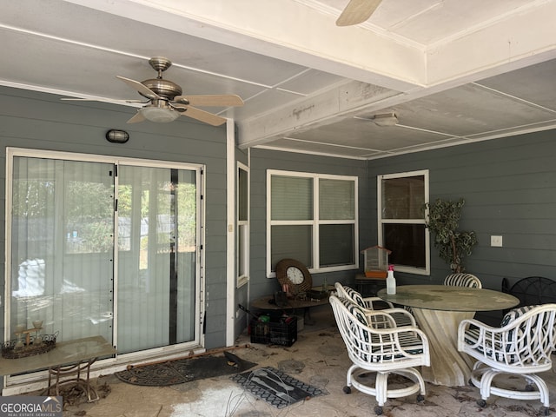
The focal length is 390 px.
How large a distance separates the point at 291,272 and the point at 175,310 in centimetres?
185

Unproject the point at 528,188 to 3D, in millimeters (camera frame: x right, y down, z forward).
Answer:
(2955, -230, 4590)

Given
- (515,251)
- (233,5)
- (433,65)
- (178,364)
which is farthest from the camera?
(515,251)

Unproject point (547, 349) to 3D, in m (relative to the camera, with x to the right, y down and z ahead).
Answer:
(2.01, 1.05, 2.90)

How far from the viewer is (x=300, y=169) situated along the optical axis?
5.89 meters

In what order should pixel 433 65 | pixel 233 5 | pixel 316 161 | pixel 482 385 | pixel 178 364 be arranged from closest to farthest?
pixel 233 5, pixel 433 65, pixel 482 385, pixel 178 364, pixel 316 161

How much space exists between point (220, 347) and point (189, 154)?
2198 mm

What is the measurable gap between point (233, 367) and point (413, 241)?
341 centimetres

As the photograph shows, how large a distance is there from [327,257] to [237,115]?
289 centimetres

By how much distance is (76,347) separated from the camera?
132 inches

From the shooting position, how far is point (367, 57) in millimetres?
2355

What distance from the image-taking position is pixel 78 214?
12.1 ft

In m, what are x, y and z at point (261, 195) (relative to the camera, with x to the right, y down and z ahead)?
(-0.23, -0.19, 5.47)

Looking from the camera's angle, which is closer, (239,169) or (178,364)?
(178,364)

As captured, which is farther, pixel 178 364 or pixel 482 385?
pixel 178 364

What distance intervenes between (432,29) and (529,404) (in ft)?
9.68

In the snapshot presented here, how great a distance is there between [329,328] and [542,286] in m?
2.58

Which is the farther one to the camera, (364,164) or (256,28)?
(364,164)

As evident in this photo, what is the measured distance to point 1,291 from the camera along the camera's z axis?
3.26m

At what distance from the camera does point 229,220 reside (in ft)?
14.8

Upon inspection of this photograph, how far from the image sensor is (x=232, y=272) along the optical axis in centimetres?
450

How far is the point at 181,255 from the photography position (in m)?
4.28

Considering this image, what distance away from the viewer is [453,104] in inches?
142
